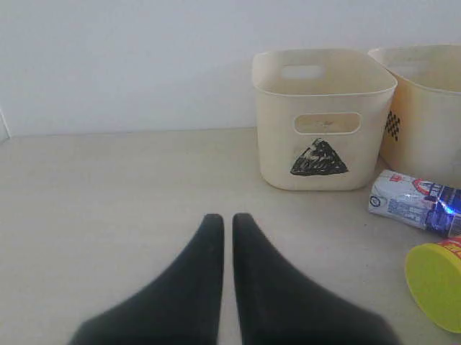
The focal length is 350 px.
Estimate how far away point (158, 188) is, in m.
0.499
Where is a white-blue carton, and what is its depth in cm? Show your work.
Location: (410, 203)
Opposite edges: (411, 226), (424, 181)
Apparent span = √((424 − 411)² + (226 − 181)²) = 47 px
Physical span ≈ 5.2 cm
Distance = focal length × physical span / apparent span = 350 × 5.2 / 47 = 38.7 cm
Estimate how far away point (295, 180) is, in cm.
46.6
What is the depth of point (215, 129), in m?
0.671
